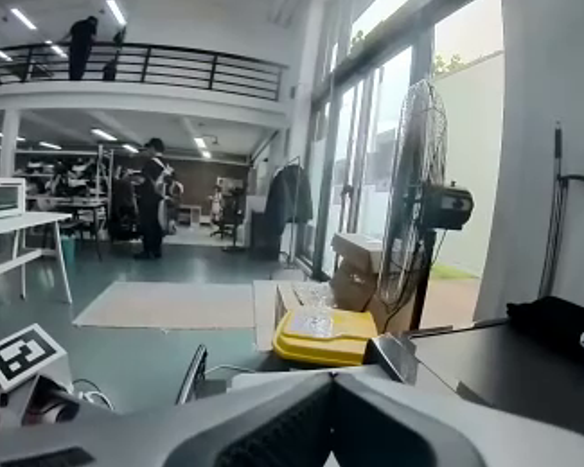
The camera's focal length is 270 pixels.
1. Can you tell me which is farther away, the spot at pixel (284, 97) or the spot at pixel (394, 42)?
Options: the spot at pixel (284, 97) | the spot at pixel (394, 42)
the spot at pixel (284, 97)
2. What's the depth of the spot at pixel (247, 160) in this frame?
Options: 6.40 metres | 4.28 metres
6.40 metres
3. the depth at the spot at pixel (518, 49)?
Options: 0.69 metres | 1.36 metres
0.69 metres
